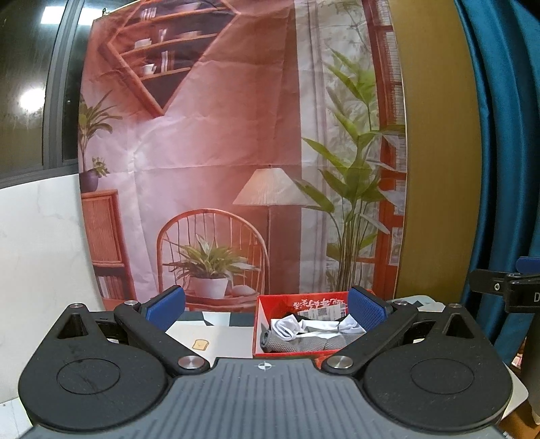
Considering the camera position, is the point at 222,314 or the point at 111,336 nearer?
the point at 111,336

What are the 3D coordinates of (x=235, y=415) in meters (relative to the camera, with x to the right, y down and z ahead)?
(-0.007, 0.039, 0.041)

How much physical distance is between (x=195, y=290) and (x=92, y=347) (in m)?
0.857

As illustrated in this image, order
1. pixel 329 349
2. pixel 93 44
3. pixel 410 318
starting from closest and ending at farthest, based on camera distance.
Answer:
1. pixel 410 318
2. pixel 329 349
3. pixel 93 44

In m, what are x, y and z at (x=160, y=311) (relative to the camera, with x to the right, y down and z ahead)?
(-0.050, 0.040, 0.106)

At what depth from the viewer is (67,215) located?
0.824 metres

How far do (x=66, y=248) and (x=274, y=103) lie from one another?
1.053 metres

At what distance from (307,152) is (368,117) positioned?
0.782 feet

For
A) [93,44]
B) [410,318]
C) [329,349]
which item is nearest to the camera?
[410,318]

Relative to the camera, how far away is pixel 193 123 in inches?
28.07

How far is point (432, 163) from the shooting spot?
679mm

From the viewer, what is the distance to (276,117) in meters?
0.715

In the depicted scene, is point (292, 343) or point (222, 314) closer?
point (292, 343)

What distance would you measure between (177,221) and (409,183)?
0.786m

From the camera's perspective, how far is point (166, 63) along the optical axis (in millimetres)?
651

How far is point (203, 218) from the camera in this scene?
0.792 m

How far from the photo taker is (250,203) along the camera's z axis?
0.781 m

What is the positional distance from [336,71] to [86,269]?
1.273 metres

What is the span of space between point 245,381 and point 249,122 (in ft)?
2.471

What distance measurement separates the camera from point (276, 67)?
670 mm

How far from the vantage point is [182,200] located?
775 millimetres

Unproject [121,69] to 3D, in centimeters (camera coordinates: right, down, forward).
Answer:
(-51.0, -54.7, 64.2)

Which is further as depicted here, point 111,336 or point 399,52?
point 399,52
